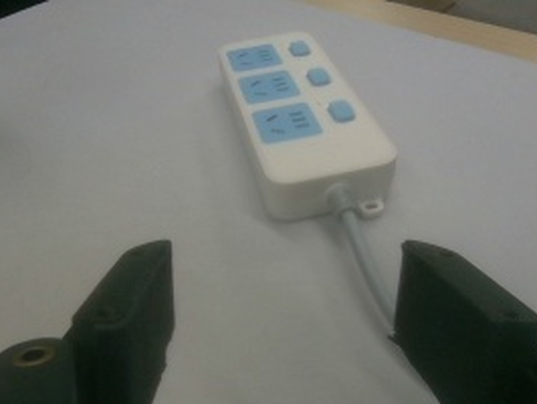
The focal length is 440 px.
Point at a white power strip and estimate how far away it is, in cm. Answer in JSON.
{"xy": [321, 144], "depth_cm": 23.5}
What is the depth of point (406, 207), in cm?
24.0
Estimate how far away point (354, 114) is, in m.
0.25
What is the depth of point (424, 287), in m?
0.09
